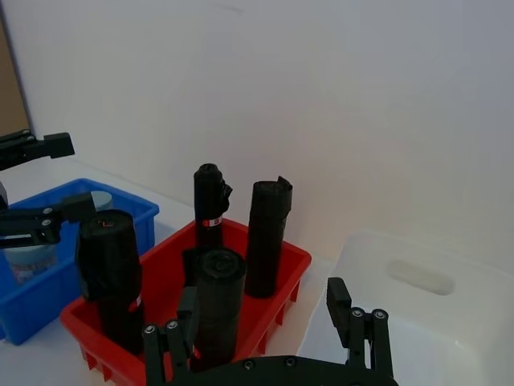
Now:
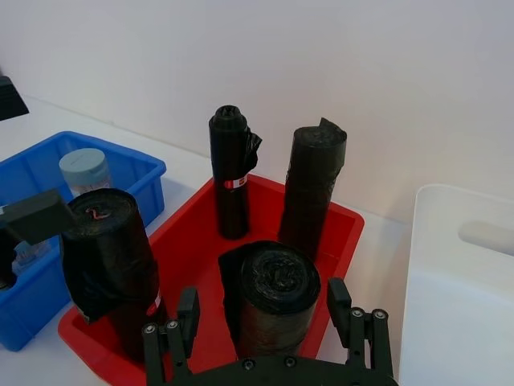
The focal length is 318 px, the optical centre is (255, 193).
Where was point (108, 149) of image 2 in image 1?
[114, 193]
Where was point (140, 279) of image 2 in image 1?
[128, 276]
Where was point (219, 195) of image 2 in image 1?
[199, 233]
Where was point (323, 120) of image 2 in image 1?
[279, 177]
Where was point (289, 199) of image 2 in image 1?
[251, 237]
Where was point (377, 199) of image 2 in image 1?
[332, 246]
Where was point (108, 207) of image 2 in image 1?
[113, 220]
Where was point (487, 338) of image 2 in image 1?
[409, 360]
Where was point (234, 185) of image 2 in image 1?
[210, 224]
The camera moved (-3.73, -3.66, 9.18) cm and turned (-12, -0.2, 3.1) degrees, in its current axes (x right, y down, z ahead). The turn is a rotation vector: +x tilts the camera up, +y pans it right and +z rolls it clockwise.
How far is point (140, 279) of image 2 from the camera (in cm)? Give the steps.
In image 1: (128, 276)
Lens distortion: small
With the camera's turn undone = (128, 276) rotated by (12, 0.2, -3.1) degrees = (136, 214)
Parallax in y = 214 - 279 = -65 px
Pixels from centre = 214 - 193 = 21 px
Depth = (focal length * move down - pixels from centre * move ahead) / parallax = (318 * (-3.66) - 21 * 9.18) / (-65) = (-1163.88 - 192.78) / (-65) = -1356.66 / (-65) = 20.9 cm
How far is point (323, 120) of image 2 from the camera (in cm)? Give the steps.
In image 1: (279, 177)
Lens distortion: small
With the camera's turn undone = (279, 177) rotated by (12, 0.2, -3.1) degrees = (278, 107)
Parallax in x = 278 - 323 = -45 px
Pixels from centre = 278 - 255 = 23 px
Depth = (focal length * move right - pixels from centre * move ahead) / parallax = (318 * (-3.73) - 23 * 9.18) / (-45) = (-1186.14 - 211.14) / (-45) = -1397.28 / (-45) = 31.1 cm
